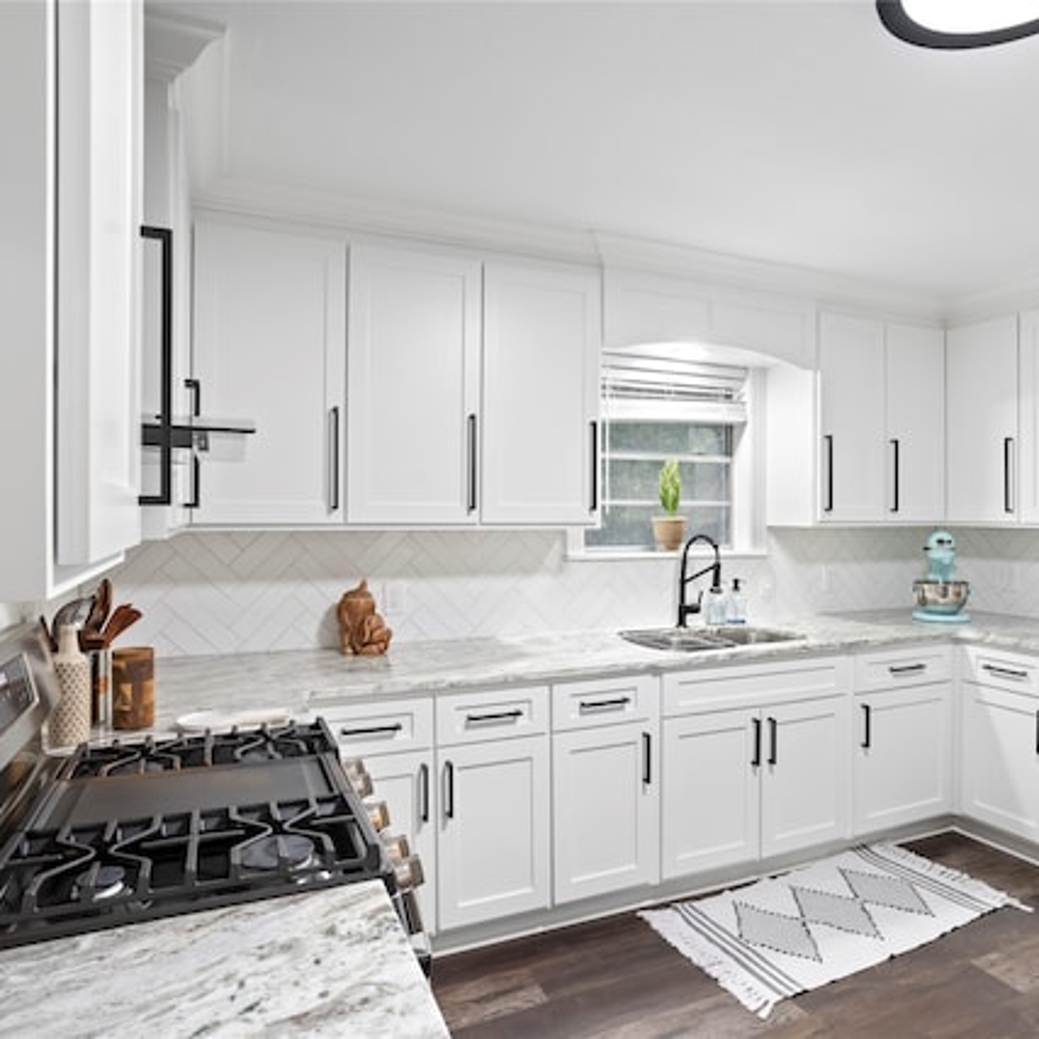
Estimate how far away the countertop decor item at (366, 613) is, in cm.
290.9
